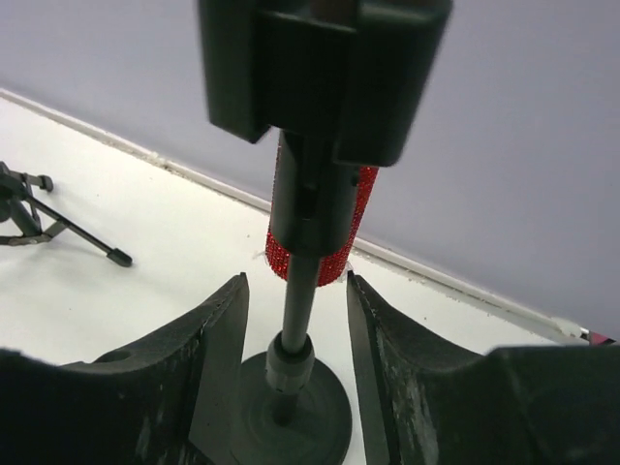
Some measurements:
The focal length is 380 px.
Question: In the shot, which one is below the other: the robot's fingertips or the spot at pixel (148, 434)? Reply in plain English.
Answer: The spot at pixel (148, 434) appears below the robot's fingertips in the shot.

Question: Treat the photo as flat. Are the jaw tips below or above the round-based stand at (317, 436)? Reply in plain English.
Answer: The jaw tips appear above the round-based stand at (317, 436) in the photo.

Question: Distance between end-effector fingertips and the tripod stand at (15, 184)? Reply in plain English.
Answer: The tripod stand at (15, 184) sits 0.292 m from the gripper's fingertips.

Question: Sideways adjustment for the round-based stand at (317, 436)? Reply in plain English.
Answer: The TCP must translate sideways to align with the round-based stand at (317, 436), by 0.009 m to the right.

